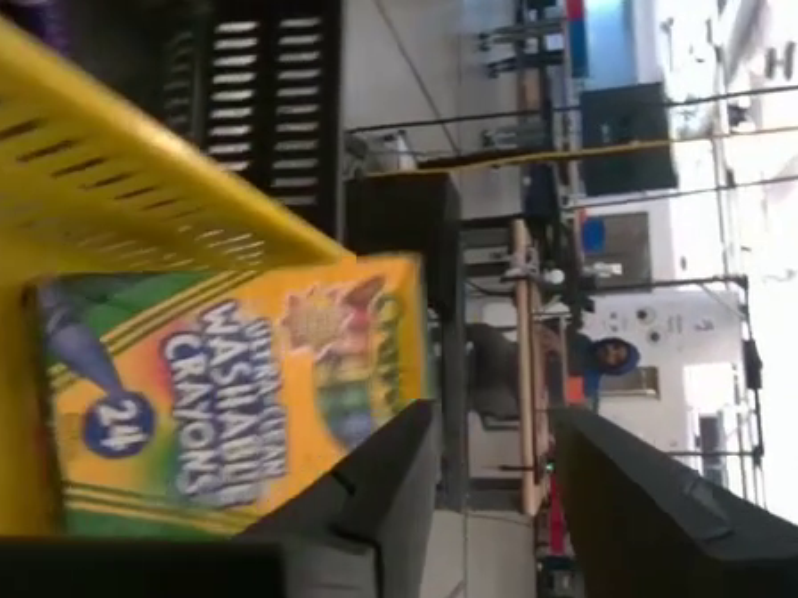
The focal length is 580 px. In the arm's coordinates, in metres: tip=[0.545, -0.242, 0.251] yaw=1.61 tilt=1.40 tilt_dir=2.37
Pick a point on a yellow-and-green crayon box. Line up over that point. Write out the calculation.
Yellow-and-green crayon box: at (225, 408)
Going straight down, the gripper lands at: (26, 444)
Gap right in the picture ≈ 0.020 m
Gap up in the picture ≈ 0.012 m
Picture right, in the arm's axes = (cos(yaw), sin(yaw)) = (cos(1.61), sin(1.61)) = (-0.039, 0.999)
Picture up, in the arm's axes = (-sin(yaw), cos(yaw)) = (-0.999, -0.039)
Move = gap right * picture right + gap up * picture up = 0.020 * (-0.039, 0.999) + 0.012 * (-0.999, -0.039) = (-0.013, 0.020) m
Target = tip + move = (0.545, -0.242) + (-0.013, 0.020) = (0.532, -0.222) m
Length of the move = sqrt((-0.013)^2 + 0.020^2) = 0.024 m
Lined up already (within 0.02 m)? 0.024 >= 0.02, so no
